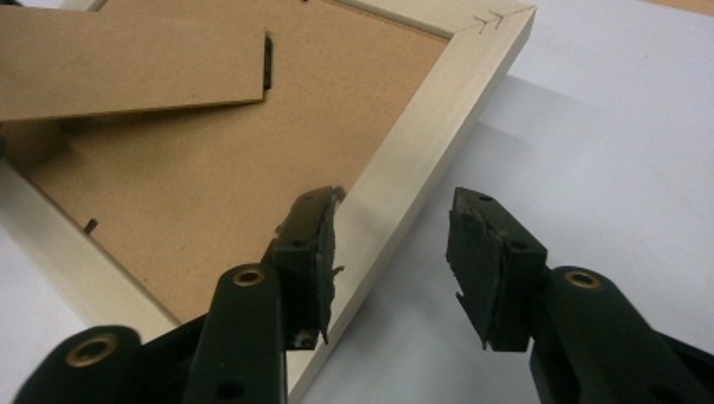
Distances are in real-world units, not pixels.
d(the spot at (248, 303), the spot at (22, 352)): 17.2 centimeters
the spot at (374, 130) observed depth: 13.6 centimeters
farther from camera (the spot at (477, 244) vs the spot at (352, 216)): the spot at (352, 216)
line length the spot at (356, 275) to the spot at (374, 130): 5.8 centimeters
excess range of the spot at (206, 258) relative to the spot at (356, 275): 3.4 centimeters
